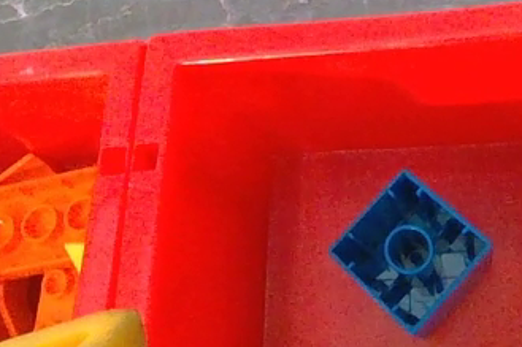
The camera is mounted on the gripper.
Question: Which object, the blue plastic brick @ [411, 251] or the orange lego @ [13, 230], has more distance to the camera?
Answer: The orange lego

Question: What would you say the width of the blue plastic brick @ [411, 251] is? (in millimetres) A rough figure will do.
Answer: ~35 millimetres

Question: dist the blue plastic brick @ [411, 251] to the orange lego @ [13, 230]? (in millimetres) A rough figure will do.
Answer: ~135 millimetres

